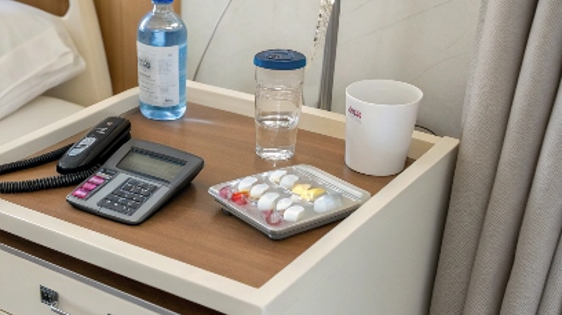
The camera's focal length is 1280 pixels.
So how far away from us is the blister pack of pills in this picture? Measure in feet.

5 feet.

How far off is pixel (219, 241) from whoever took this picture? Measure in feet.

5 feet.

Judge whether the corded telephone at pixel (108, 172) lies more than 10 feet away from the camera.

No.

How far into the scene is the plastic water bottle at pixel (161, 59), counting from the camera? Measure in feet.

6 feet.

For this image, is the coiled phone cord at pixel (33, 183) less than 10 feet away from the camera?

Yes.

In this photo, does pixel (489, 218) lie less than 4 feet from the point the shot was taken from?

No.

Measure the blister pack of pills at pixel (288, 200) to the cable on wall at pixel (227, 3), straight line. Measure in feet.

2 feet.

